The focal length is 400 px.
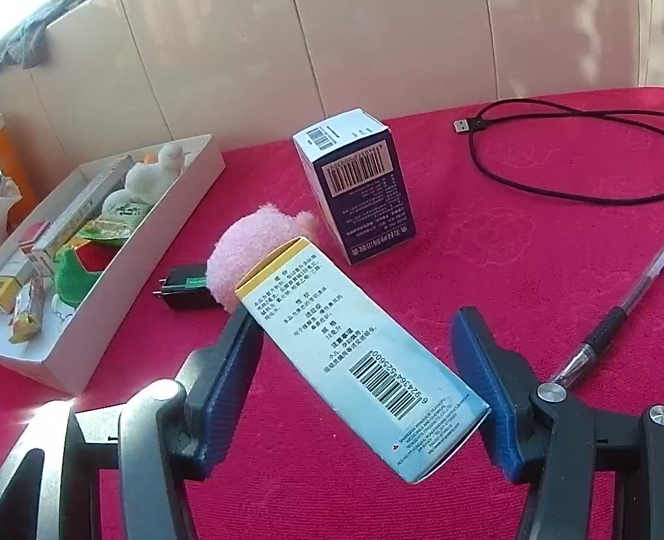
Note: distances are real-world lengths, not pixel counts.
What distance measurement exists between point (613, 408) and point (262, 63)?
429mm

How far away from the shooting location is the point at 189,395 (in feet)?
0.266

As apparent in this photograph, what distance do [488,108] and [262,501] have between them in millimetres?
368

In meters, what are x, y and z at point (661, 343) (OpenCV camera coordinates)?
(0.163, 0.044, 0.150)

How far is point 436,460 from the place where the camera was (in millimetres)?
76

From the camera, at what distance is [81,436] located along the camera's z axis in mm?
70

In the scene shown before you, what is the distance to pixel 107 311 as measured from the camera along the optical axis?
263 millimetres

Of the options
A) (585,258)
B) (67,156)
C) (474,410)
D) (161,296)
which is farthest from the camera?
(67,156)

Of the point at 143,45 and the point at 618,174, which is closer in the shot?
the point at 618,174

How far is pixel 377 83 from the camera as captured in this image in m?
0.394

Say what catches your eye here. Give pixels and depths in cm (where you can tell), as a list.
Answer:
- pen (622, 307): 16.6 cm
- black cable (589, 164)
- tray (68, 366): 22.3 cm
- pink plush (263, 249)
- black plug (185, 294): 25.9 cm

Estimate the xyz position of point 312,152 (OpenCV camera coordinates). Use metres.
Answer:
(-0.011, -0.066, 0.219)

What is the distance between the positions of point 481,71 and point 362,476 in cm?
39.5

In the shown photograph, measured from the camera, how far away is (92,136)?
0.463 m

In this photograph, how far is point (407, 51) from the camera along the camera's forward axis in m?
0.366

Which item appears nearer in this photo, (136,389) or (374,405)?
(374,405)

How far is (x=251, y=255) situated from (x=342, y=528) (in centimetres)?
15.4

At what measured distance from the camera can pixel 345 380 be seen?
88 millimetres
